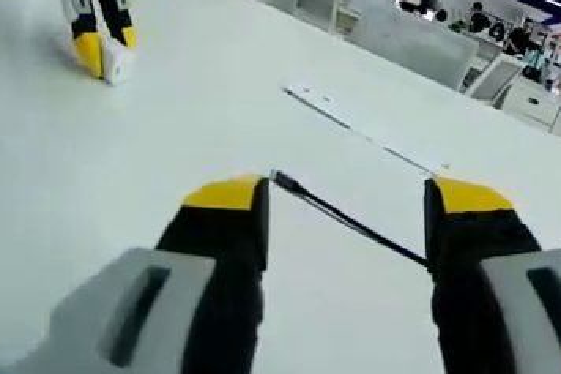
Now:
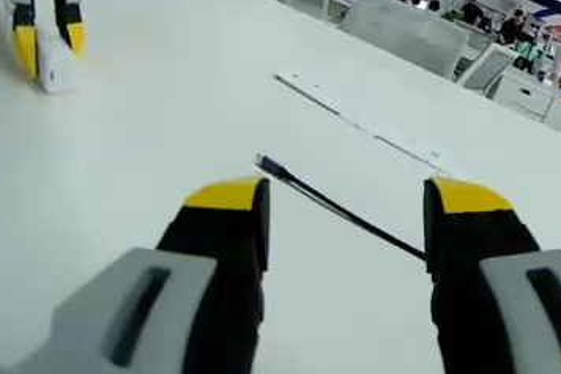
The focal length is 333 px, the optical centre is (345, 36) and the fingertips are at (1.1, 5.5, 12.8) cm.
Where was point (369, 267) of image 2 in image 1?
[376, 275]
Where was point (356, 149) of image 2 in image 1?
[367, 162]
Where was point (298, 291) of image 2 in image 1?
[300, 294]
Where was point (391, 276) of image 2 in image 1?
[394, 283]
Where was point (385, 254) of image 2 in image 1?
[391, 263]
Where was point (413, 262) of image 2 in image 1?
[417, 269]
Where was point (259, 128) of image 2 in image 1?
[267, 142]
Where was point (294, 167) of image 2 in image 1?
[305, 181]
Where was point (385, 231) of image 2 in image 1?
[392, 240]
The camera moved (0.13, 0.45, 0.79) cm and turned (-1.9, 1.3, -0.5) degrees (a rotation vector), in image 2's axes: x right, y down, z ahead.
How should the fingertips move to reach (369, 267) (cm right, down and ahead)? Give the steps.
In image 1: (376, 275)
Lens distortion: too large to triangulate
Estimated depth: about 18.8 cm
Right of the camera: about 1.6 cm
Down from the camera: about 15.8 cm
From the fingertips = (right, down, depth) - fingertips = (1.6, 15.8, 18.8) - (1.1, 5.5, 12.8) = (0.5, 10.3, 6.0) cm
If I closed now, would that point be between the fingertips? no
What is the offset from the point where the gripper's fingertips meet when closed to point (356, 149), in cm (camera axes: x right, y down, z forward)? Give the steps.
In image 1: (367, 162)
Lens distortion: small
Corrected for the turn = (367, 162) rotated by (1.9, -1.3, 0.5) degrees = (358, 150)
Parallax in x = 358 - 356 = 2 px, too small to triangulate
Estimated depth: about 36.0 cm
Right of the camera: about 1.3 cm
Down from the camera: about 12.6 cm
From the fingertips = (right, down, depth) - fingertips = (1.3, 12.6, 36.0) - (1.1, 5.5, 12.8) = (0.2, 7.1, 23.2) cm
If I closed now, would that point be between the fingertips? no
